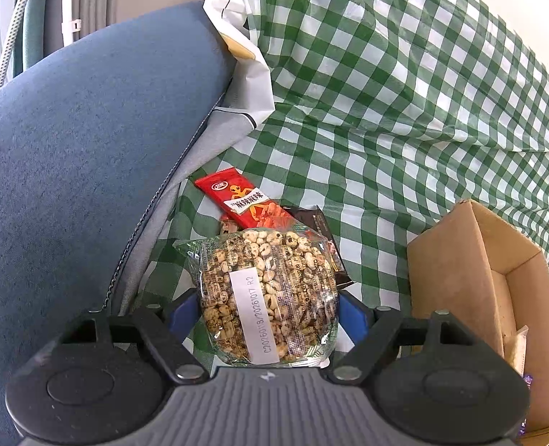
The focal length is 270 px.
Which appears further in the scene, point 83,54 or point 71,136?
point 83,54

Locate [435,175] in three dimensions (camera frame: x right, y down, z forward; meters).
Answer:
(0.342, -0.103, 0.490)

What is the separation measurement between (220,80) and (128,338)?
1.132 feet

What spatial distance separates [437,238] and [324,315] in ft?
0.867

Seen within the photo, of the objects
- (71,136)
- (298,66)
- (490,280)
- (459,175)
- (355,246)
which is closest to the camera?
(71,136)

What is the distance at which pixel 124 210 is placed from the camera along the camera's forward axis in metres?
0.189

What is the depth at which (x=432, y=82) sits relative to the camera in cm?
40.1

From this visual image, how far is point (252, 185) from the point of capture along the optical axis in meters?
0.332

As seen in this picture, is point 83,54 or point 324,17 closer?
point 83,54

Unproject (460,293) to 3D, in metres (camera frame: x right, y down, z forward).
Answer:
(0.206, 0.076, 0.237)

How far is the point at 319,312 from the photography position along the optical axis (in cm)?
12.8

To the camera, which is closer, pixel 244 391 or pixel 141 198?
pixel 244 391

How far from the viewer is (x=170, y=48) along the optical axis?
0.227 metres

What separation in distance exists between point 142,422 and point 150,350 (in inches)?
1.14

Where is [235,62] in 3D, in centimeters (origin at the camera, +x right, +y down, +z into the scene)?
(-5.5, -23.7, 34.1)

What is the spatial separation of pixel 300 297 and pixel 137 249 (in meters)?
0.182

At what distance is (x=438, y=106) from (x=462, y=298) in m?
0.384

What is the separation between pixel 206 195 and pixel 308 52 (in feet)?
1.016

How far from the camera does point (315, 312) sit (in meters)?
0.127

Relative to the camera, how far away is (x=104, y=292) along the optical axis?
178 mm

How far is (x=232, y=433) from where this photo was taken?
4.0cm

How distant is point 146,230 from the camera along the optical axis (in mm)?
251

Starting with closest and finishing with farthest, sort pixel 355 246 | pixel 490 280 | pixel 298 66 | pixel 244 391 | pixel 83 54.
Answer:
pixel 244 391, pixel 83 54, pixel 490 280, pixel 355 246, pixel 298 66
